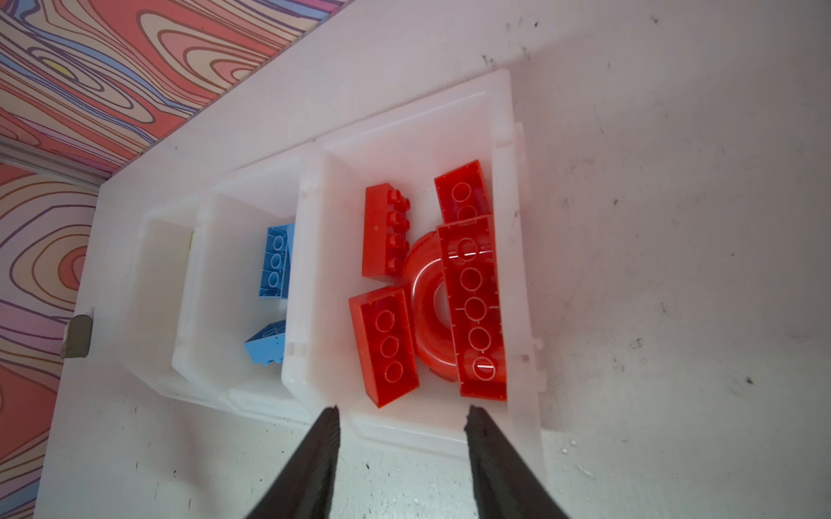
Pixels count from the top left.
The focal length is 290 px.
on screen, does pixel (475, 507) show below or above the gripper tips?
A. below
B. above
A

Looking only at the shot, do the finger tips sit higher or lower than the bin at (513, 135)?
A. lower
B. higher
A

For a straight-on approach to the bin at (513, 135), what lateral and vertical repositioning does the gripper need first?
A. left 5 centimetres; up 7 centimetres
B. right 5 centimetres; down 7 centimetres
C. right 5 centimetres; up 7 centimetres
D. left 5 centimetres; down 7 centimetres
C

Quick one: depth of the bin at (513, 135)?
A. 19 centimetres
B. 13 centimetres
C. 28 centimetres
B

